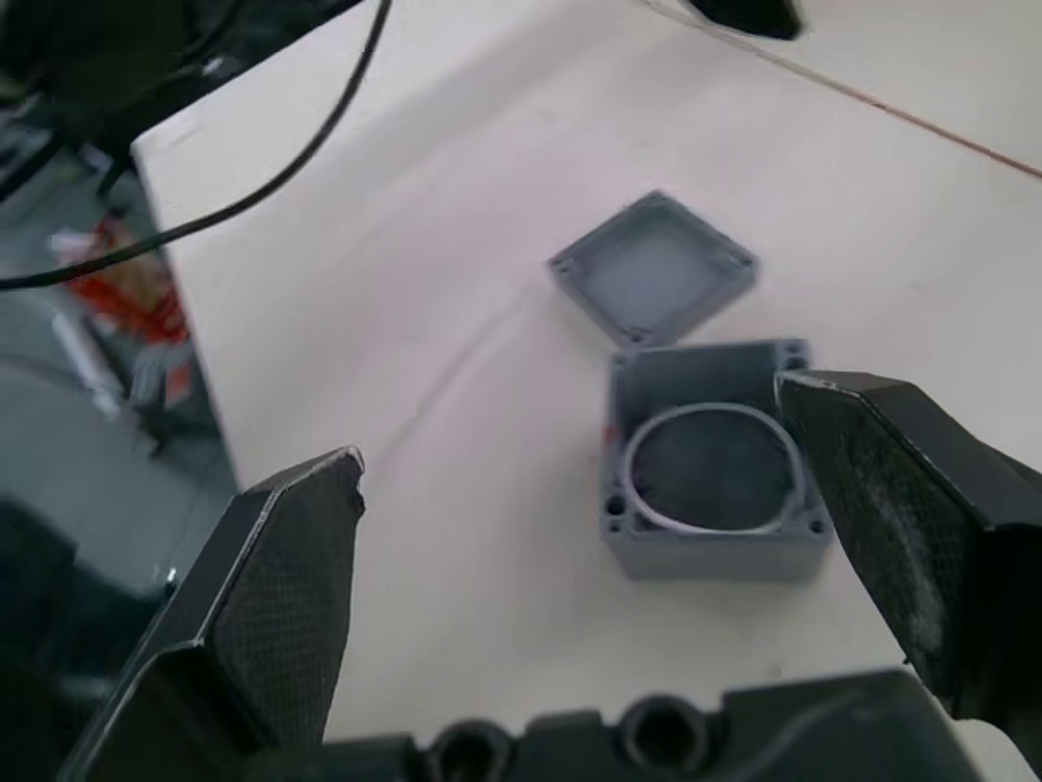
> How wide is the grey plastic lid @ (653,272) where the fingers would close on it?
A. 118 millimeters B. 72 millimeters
B. 72 millimeters
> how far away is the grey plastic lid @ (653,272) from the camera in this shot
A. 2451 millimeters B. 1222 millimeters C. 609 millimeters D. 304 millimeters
D. 304 millimeters
